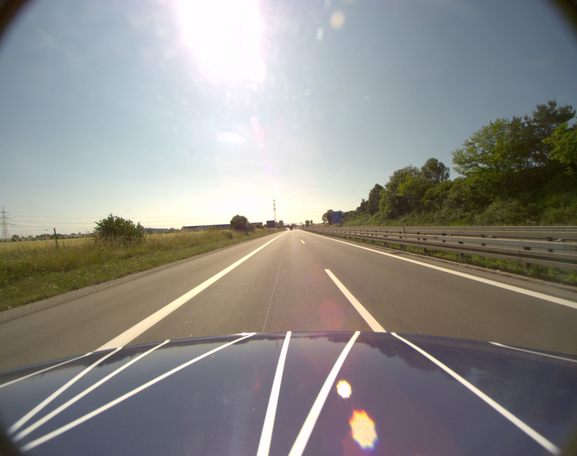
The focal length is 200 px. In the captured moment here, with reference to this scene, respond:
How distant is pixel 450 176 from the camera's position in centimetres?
4125

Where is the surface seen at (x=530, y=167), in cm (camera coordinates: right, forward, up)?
(2810, 2362, 724)

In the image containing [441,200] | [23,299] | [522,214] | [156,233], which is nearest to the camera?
[23,299]

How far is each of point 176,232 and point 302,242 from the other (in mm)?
12196

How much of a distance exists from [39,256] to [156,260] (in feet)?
14.4

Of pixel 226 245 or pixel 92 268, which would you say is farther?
pixel 226 245

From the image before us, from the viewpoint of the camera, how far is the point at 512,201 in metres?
22.6

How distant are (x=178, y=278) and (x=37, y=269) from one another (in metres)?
4.76

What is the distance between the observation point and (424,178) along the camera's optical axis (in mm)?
42587

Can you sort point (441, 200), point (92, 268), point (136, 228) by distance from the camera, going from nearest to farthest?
1. point (92, 268)
2. point (136, 228)
3. point (441, 200)

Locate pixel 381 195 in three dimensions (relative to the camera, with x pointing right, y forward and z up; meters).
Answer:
(29.32, 64.78, 10.99)

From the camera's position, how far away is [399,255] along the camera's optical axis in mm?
10674

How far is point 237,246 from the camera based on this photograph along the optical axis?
19125 millimetres

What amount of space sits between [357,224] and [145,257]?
67529mm

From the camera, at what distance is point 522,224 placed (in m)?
20.7

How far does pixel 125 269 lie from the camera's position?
930cm

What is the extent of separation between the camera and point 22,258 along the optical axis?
7.03m

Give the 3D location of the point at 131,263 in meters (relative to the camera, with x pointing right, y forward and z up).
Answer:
(-7.84, 10.01, -1.67)

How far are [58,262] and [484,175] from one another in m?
40.5

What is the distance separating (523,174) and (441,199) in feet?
41.1

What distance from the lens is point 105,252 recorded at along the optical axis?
9797 mm

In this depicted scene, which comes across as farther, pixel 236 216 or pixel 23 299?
pixel 236 216

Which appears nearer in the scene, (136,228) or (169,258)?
(169,258)
